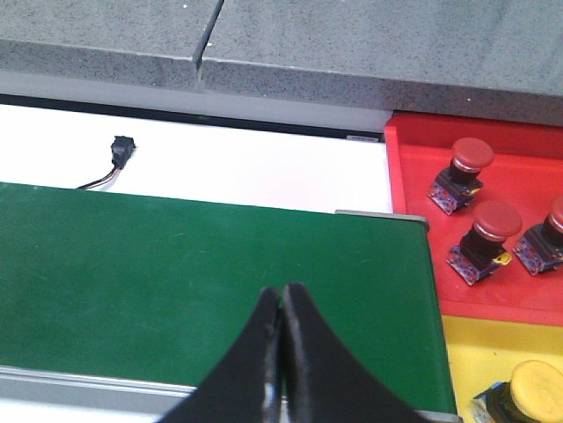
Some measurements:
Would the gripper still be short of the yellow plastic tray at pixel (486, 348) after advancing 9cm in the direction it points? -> Yes
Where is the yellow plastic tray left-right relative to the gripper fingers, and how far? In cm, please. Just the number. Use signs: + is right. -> +16.7
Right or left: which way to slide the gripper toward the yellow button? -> right
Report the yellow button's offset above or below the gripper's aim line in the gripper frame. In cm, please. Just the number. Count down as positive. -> +13.1
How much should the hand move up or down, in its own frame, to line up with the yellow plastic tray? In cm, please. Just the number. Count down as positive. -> +17.0
